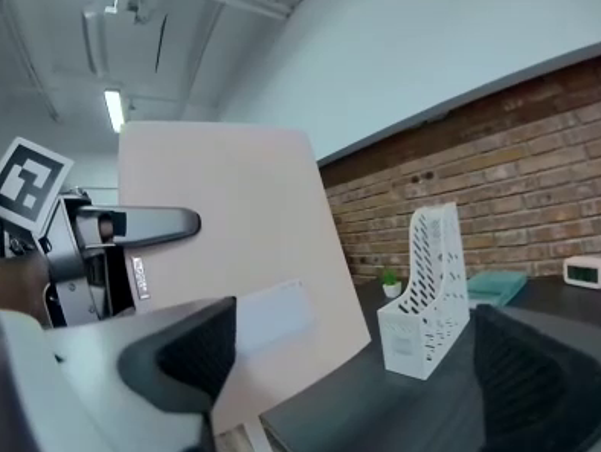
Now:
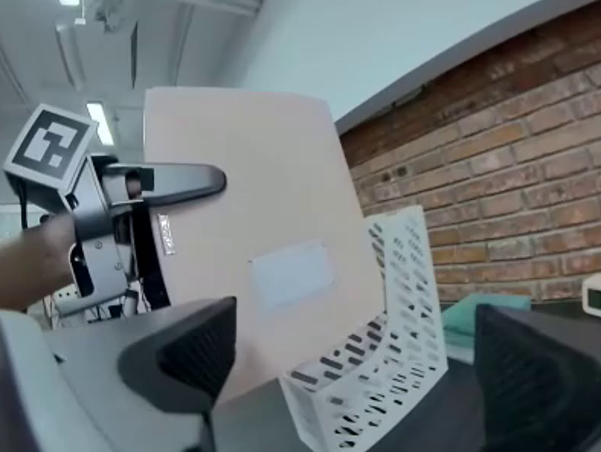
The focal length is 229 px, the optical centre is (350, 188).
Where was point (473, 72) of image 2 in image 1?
[491, 103]
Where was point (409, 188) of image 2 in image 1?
[434, 189]
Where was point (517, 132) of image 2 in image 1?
[521, 152]
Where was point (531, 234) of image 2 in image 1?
[527, 227]
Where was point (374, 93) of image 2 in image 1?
[413, 114]
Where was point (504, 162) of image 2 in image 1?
[509, 174]
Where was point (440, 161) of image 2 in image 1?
[460, 169]
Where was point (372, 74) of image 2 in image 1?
[412, 97]
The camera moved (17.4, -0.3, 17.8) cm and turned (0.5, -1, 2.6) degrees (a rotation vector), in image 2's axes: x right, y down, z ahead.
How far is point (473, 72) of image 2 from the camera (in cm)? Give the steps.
In image 1: (491, 103)
Lens distortion: too large to triangulate
Depth by eye ≈ 57.8 cm
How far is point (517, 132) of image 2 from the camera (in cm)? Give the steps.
In image 1: (521, 152)
Lens distortion: too large to triangulate
Depth by eye ≈ 50.5 cm
